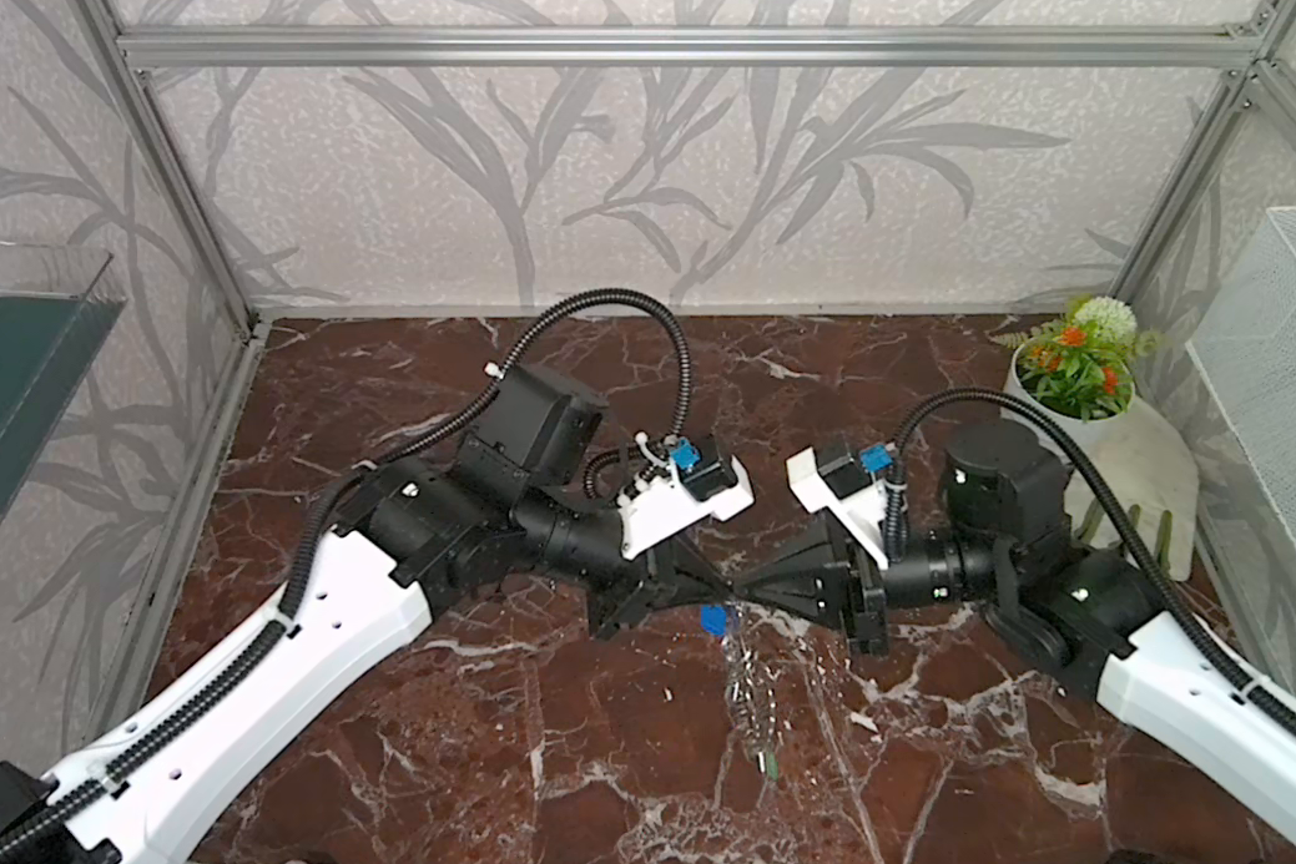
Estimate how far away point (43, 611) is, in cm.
88.3
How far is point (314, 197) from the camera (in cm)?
114.3
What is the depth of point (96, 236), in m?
0.975
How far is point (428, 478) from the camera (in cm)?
52.3
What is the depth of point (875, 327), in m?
1.234
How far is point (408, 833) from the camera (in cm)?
82.2
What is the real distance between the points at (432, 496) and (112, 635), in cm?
68.2
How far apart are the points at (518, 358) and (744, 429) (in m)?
0.599
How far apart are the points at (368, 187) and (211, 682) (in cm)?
80.8
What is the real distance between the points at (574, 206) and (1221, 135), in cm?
75.2
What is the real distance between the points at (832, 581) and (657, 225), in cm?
67.0
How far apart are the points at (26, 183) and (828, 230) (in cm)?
88.7
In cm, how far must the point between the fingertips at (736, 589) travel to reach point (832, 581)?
7.4
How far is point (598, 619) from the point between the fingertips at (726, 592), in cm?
10.7
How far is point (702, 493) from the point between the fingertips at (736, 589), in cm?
11.6
